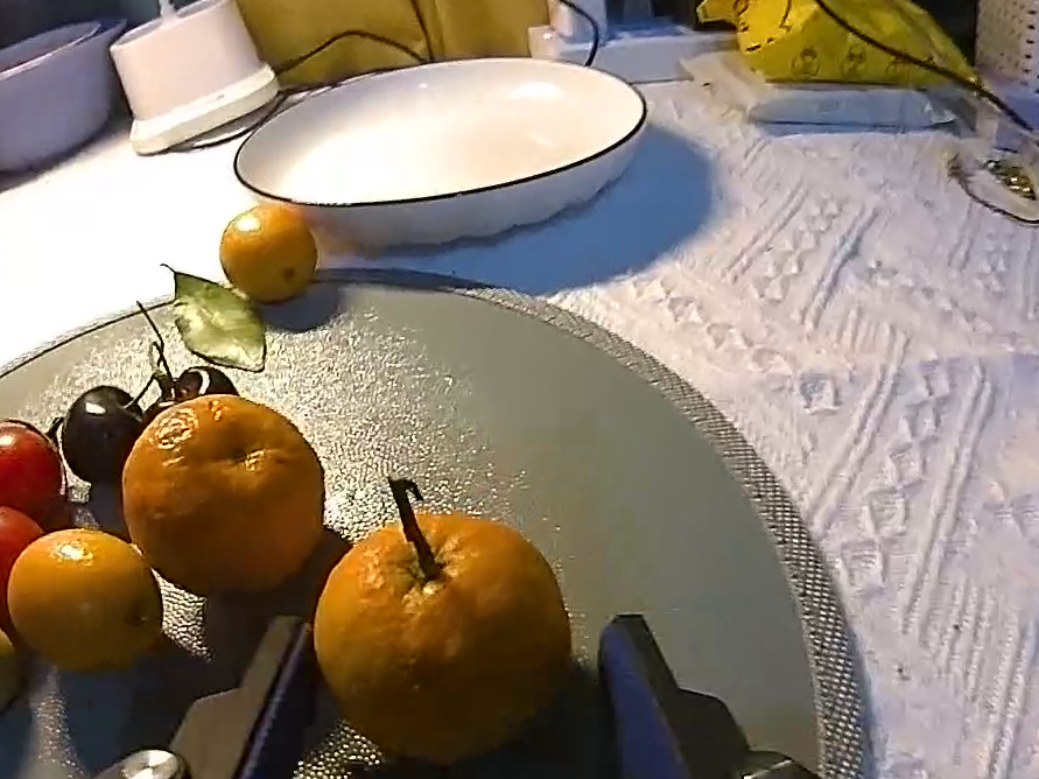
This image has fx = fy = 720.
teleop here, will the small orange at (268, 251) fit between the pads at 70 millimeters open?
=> yes
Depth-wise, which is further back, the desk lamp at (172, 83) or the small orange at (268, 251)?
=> the desk lamp
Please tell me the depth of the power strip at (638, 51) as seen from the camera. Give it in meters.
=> 0.365 meters
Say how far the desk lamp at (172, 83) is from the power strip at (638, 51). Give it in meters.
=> 0.297 meters
